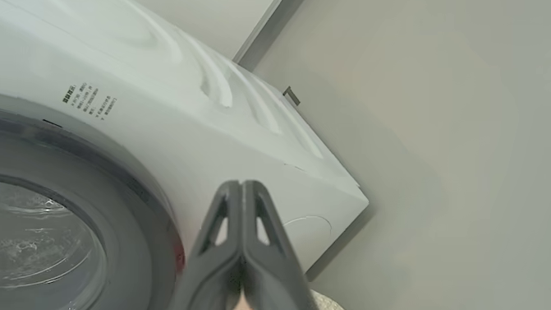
[request] Guess how far point x=183, y=78 is from the lens.
[1] 0.541 m
[2] 0.210 m
[3] 0.337 m
[reply] 1
[request] nearer the camera? point x=486, y=233 or point x=489, y=15
[1] point x=486, y=233
[2] point x=489, y=15
[reply] 1
[request] How far into the scene is point x=183, y=104, counting from the camera?
[1] 0.452 m
[2] 0.312 m
[reply] 1
[request] Is point x=512, y=262 at a shallower depth than point x=52, y=114?
[1] No
[2] Yes
[reply] 1
[request] I'd like the distance from the camera to point x=97, y=205.
[1] 0.427 m
[2] 0.800 m
[reply] 1
[request] Estimate the true distance between point x=183, y=78 and point x=512, y=262.
[1] 0.646 m
[2] 0.235 m
[3] 0.461 m
[4] 0.329 m
[reply] 3
